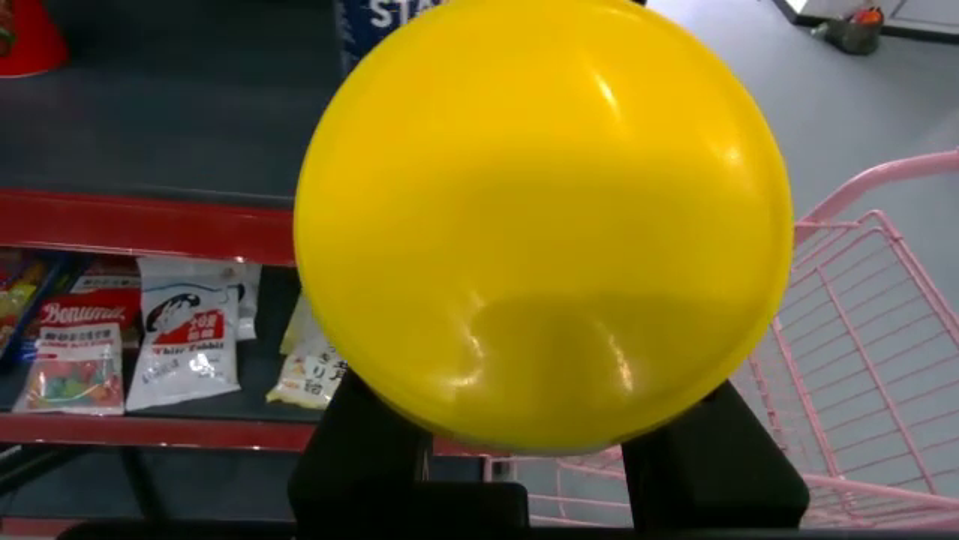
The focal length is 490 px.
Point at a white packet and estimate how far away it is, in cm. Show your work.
Location: (185, 372)
Endpoints: (144, 334), (234, 340)
Apparent size = sqrt((234 - 144)^2 + (340 - 334)^2) = 90 px
Real size: about 11.8 cm
Distance from the camera = focal length * real size / apparent size = 490 * 11.8 / 90 = 64.2 cm
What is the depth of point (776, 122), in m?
2.350
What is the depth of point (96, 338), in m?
0.658
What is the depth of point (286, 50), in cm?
46.4
